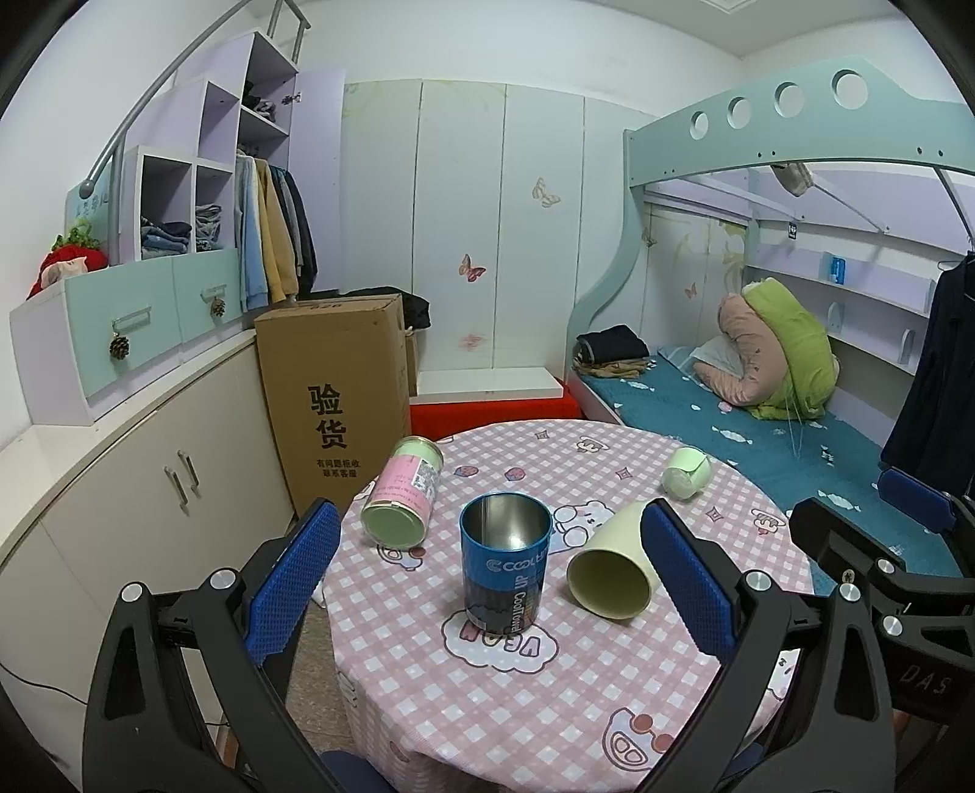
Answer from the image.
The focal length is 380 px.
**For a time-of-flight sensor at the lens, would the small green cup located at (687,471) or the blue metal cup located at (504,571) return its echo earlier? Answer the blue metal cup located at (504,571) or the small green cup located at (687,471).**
the blue metal cup

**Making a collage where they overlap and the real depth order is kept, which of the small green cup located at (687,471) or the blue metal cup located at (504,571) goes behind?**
the small green cup

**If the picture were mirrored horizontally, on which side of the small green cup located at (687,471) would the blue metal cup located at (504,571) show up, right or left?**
right

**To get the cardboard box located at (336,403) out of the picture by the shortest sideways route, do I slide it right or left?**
left

